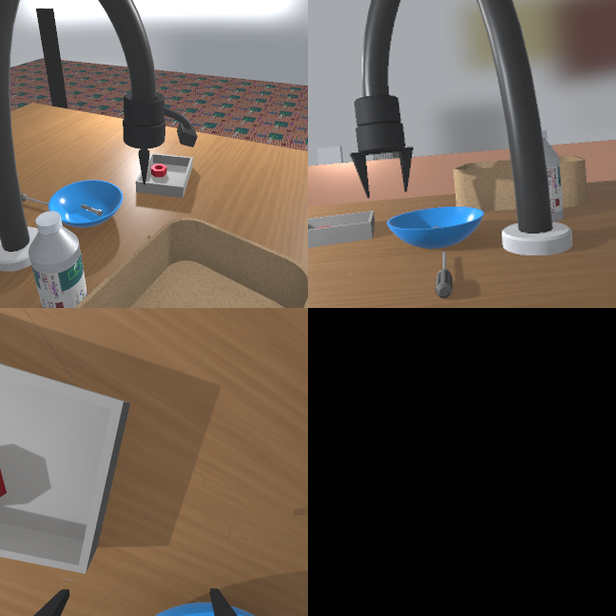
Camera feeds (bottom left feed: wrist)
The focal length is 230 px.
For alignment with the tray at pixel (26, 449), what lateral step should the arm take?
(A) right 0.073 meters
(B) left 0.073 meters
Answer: B
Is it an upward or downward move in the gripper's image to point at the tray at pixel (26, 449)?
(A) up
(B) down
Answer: A
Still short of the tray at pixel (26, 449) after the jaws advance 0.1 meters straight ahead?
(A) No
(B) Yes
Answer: A
